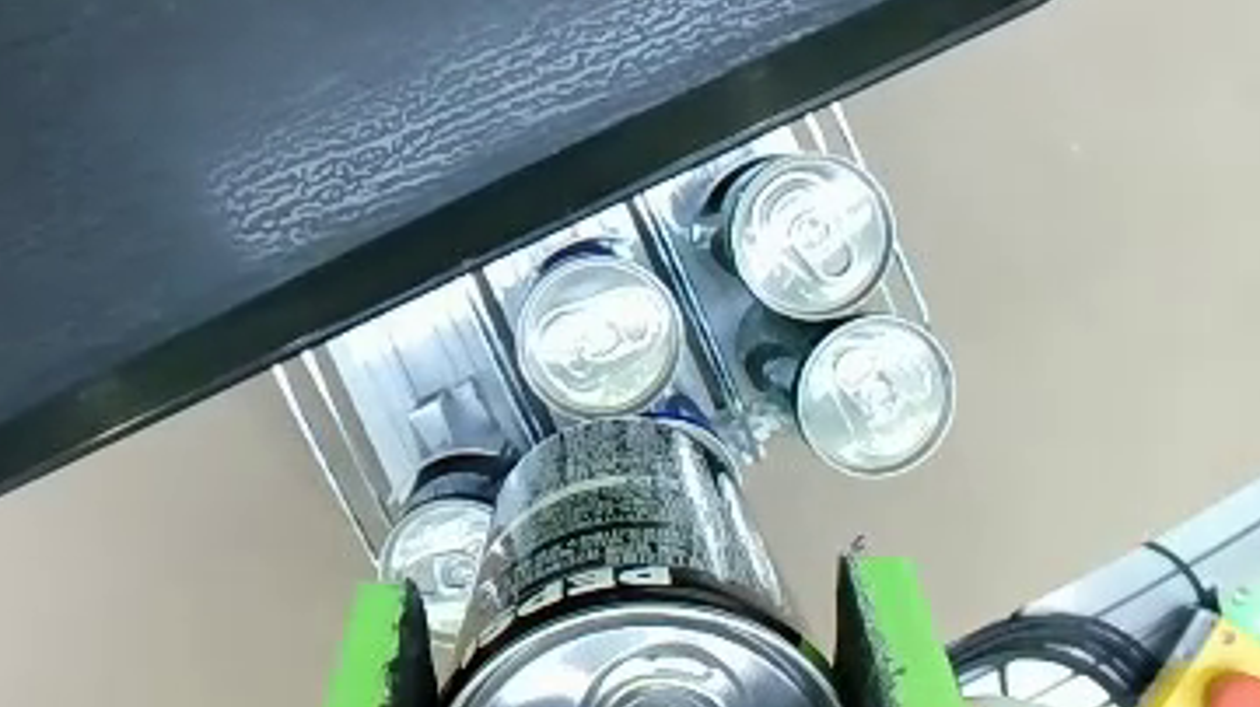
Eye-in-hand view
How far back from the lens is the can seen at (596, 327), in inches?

15.2 in

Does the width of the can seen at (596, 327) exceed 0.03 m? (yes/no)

Yes

